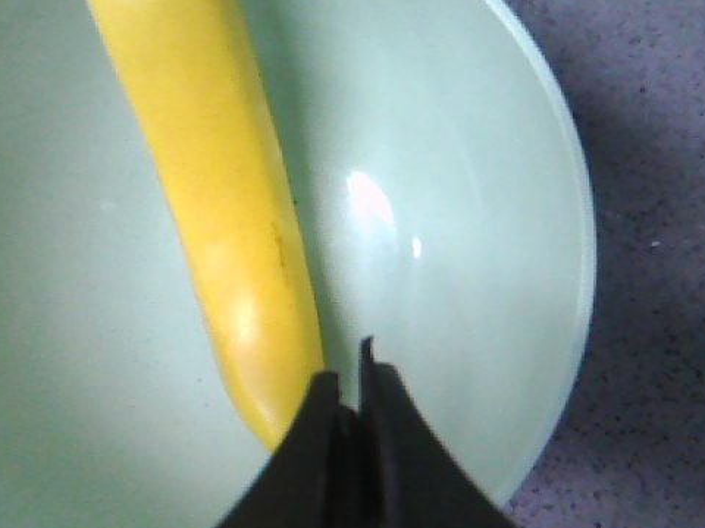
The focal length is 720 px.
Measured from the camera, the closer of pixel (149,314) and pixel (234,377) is pixel (234,377).
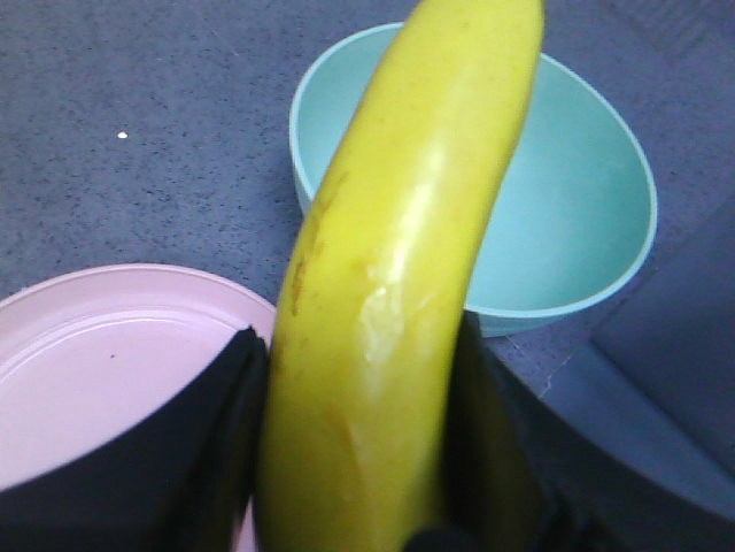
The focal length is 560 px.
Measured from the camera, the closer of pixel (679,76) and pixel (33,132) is pixel (33,132).
